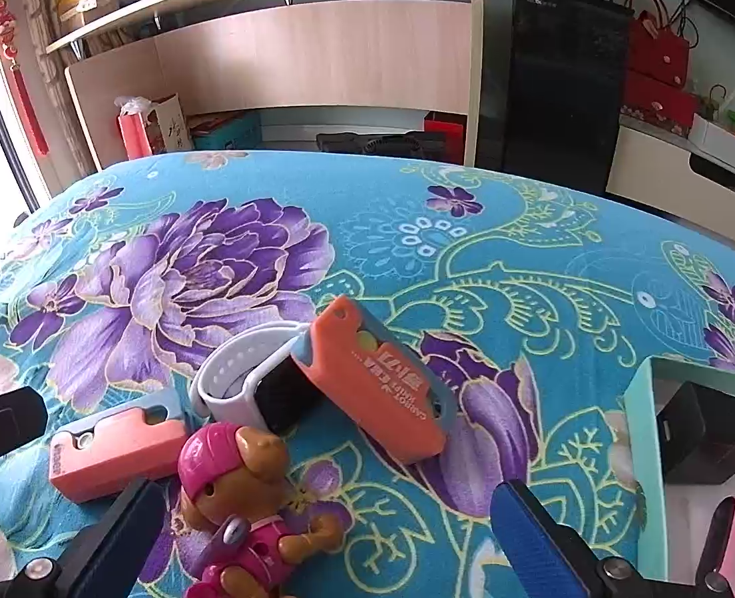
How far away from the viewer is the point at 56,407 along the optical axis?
0.557ft

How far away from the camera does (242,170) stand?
0.377 m

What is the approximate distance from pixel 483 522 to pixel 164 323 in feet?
0.650

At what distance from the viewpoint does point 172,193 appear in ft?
1.163

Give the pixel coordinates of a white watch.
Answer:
(246, 383)

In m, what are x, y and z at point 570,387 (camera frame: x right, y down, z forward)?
(0.104, 0.040, 0.185)

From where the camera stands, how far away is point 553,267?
0.818ft

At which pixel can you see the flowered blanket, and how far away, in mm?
[393, 257], 255 mm

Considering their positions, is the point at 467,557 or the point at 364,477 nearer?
the point at 467,557

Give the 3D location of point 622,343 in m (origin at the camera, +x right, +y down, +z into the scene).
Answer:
(0.150, 0.019, 0.205)

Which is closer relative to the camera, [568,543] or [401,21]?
[568,543]

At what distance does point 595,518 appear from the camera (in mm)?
133

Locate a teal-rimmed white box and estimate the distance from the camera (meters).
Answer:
[640,443], 0.144 meters

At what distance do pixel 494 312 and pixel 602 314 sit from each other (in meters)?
0.073

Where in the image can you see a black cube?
[706, 435]

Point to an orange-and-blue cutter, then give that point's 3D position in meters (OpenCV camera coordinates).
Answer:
[113,450], at (-0.104, 0.059, 0.135)

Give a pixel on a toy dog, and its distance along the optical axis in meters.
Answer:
[246,529], 0.105 meters

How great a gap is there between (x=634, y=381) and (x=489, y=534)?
104 millimetres

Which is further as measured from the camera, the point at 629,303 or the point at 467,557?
the point at 629,303

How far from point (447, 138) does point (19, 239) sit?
1.290 meters

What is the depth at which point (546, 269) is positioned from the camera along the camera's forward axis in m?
0.248

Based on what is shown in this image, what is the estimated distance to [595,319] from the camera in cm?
21.8

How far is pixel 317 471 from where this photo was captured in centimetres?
15.4
